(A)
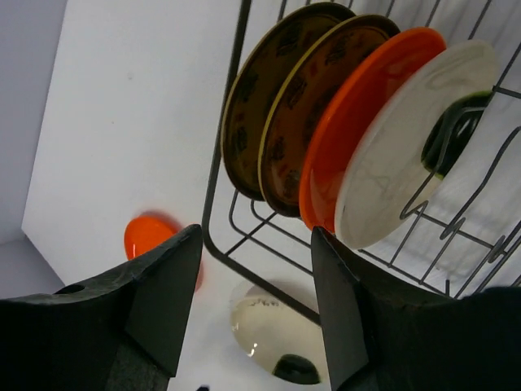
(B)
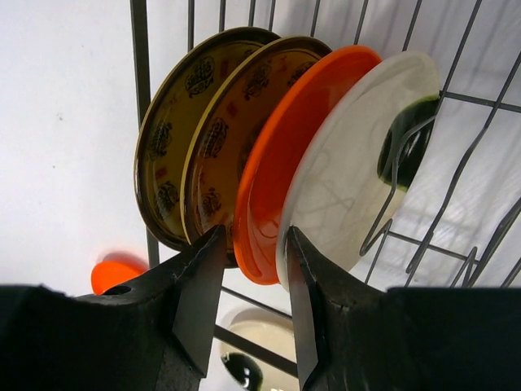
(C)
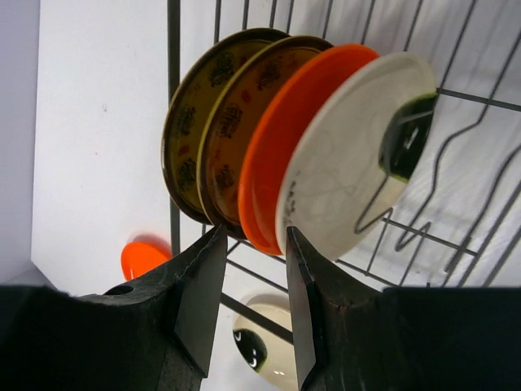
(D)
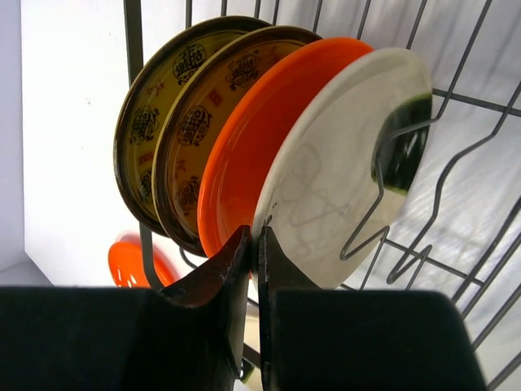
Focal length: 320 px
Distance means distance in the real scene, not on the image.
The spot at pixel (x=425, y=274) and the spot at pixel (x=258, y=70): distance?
That's roughly 20.1 centimetres.
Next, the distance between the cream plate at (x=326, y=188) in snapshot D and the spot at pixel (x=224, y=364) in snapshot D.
Looks like 10.8 centimetres.
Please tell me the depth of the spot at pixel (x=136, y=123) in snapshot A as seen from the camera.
44.9 centimetres.
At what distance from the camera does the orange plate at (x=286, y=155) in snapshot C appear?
Close to 18.1 centimetres.
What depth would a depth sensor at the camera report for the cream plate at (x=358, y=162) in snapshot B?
Somewhere near 19.0 centimetres.
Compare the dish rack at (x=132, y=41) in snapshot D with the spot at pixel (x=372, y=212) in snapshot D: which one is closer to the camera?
The dish rack at (x=132, y=41) in snapshot D.
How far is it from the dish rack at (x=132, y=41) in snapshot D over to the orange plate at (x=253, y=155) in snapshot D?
I get 9.7 centimetres.
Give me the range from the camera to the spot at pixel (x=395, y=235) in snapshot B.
Maybe 27.0 centimetres.
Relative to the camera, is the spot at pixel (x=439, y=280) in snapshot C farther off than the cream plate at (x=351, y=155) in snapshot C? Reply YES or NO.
YES.
